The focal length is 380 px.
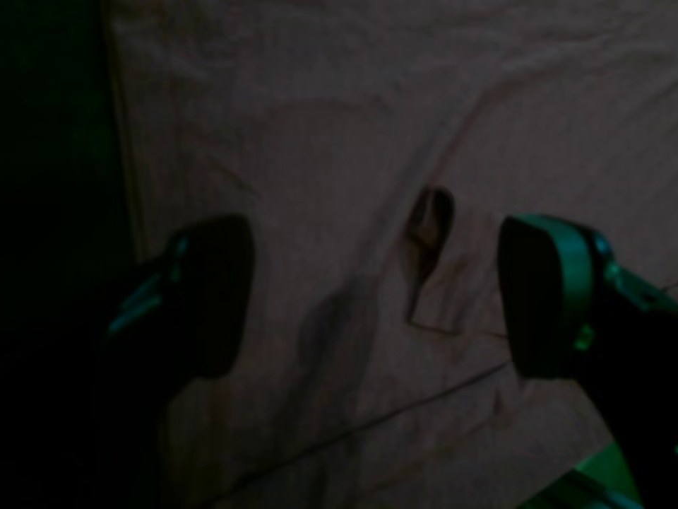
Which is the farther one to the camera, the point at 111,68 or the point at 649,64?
the point at 649,64

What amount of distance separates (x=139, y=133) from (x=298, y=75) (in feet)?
0.207

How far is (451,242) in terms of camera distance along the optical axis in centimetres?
18.3

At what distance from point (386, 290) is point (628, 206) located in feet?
0.646

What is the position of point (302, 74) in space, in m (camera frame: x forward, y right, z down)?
(0.159, -0.014, -0.073)

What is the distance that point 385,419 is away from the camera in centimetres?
17.3

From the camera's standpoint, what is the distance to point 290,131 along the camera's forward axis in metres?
0.158

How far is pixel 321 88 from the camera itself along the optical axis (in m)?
0.162

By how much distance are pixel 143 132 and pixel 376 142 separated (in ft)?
0.293

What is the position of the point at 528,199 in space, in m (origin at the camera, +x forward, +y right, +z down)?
(0.207, 0.108, -0.032)

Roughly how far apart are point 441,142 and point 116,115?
0.432 ft

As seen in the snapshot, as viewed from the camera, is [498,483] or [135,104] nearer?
[135,104]

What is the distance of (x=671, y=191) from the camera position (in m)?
0.261

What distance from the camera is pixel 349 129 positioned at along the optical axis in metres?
0.166

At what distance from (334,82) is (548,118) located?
0.435 feet

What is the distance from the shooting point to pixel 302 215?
0.160 metres

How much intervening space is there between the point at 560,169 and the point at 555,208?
24mm

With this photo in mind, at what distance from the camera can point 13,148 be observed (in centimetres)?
13.1

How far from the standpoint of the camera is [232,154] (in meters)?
0.150

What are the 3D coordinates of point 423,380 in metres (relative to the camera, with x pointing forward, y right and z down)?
(0.180, 0.041, 0.060)

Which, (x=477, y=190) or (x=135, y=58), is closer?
(x=135, y=58)
